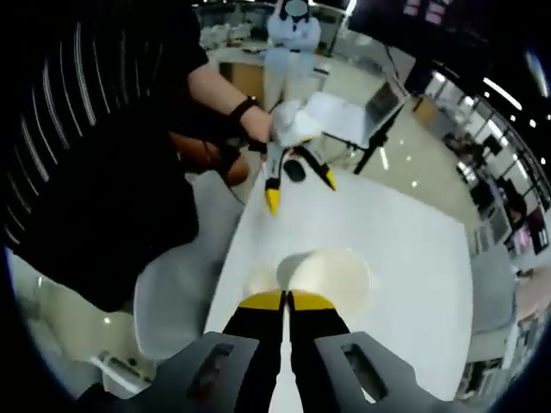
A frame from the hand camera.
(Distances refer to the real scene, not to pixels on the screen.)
Operator: Measure the straight-line distance from the spot at [214, 274] to the spot at [410, 193]. A rough figure will do.
Robot: Best guess: 2.5 metres.
Operator: How far does the camera sit from the spot at [374, 75]? A rough figure will do.
Robot: Somewhere near 3.9 metres.
Operator: How much distance separates the camera from the spot at [210, 162]? A rough figure will do.
Robot: Approximately 0.7 metres.
